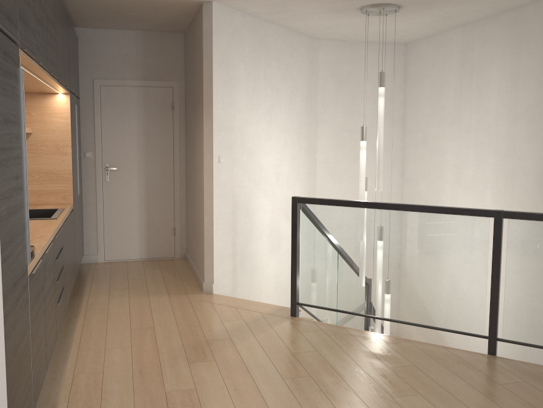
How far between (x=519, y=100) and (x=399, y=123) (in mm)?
2173

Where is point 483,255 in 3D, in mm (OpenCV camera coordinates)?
(1455, 350, 3802)

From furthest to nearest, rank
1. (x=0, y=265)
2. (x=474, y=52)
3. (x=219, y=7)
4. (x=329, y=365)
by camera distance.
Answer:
(x=474, y=52) > (x=219, y=7) > (x=329, y=365) > (x=0, y=265)

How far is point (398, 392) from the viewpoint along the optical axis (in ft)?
10.7

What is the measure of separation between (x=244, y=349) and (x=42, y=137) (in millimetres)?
2751

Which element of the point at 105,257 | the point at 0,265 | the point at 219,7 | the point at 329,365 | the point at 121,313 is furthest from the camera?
the point at 105,257

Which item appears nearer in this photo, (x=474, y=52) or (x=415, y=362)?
(x=415, y=362)

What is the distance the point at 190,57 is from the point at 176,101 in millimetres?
745

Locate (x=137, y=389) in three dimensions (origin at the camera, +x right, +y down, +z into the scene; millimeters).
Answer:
(-793, 1094, 3244)

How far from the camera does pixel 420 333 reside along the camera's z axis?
7056mm

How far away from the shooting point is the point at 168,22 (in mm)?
5795

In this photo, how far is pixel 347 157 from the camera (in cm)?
712

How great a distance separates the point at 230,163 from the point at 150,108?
5.45 feet

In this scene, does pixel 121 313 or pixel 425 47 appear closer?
pixel 121 313

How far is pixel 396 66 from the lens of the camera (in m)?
7.15

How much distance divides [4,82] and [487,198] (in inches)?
191

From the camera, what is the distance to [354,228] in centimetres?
425

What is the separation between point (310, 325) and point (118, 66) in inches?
149

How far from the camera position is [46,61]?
11.2 ft

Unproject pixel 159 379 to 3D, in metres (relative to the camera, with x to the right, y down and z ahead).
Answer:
(-0.69, 1.08, 3.37)

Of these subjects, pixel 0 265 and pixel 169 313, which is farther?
pixel 169 313

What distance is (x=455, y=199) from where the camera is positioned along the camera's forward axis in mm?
6217

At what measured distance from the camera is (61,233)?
13.5 ft
